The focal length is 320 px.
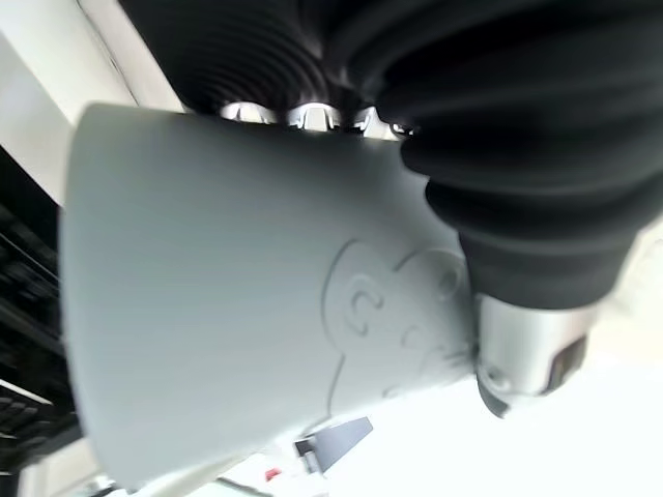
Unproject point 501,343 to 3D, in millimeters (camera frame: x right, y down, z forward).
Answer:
(41, 19, 81)

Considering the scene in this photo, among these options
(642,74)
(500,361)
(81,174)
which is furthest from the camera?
(500,361)

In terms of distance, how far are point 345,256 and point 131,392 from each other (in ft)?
0.169

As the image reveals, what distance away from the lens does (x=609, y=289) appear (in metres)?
0.066

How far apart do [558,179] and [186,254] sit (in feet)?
0.220

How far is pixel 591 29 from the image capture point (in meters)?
0.039

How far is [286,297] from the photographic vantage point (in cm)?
7.0

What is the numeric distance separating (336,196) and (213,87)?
0.128ft

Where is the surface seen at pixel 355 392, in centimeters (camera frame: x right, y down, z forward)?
(0.5, 3.2, 8.2)

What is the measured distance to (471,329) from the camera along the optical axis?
0.093m

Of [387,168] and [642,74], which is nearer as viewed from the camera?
[642,74]

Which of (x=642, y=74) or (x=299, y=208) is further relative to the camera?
(x=299, y=208)

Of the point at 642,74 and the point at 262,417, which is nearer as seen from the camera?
the point at 642,74

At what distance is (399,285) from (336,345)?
0.072 feet

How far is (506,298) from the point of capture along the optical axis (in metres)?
0.072

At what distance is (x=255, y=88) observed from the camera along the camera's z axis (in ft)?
0.255

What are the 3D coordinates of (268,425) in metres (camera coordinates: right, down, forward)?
(-0.016, 0.037, 0.076)

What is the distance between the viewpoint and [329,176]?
7.9 centimetres

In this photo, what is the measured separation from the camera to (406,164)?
0.068m

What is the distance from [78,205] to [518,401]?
11.1cm

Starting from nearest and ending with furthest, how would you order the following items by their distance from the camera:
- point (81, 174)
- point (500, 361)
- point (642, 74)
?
point (642, 74) < point (81, 174) < point (500, 361)

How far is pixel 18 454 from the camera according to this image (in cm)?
36.0

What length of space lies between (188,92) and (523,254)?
0.084 metres
